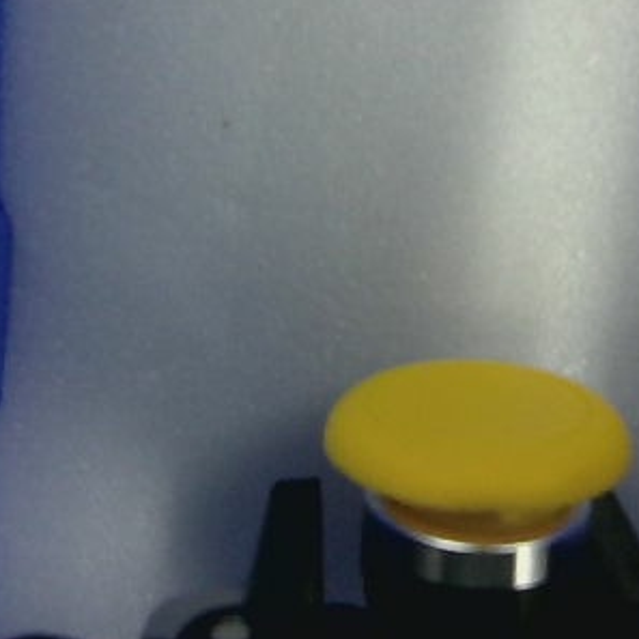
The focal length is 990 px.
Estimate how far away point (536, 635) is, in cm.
12.4
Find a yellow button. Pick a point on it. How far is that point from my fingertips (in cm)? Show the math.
Where the fingertips would meet: pixel (441, 548), depth ≈ 16.0 cm
Yellow button: pixel (478, 448), depth ≈ 15.2 cm
Ahead = object depth - fingertip depth = 15.2 - 16.0 = -0.8 cm
Right of the fingertips ≈ 0.5 cm
Down from the fingertips ≈ -1.8 cm
Total distance = √(ahead² + right² + down²) = √((-0.8)² + 0.5² + (-1.8)²) = 2.0 cm
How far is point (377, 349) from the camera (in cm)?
17.8
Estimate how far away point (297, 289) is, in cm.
17.7
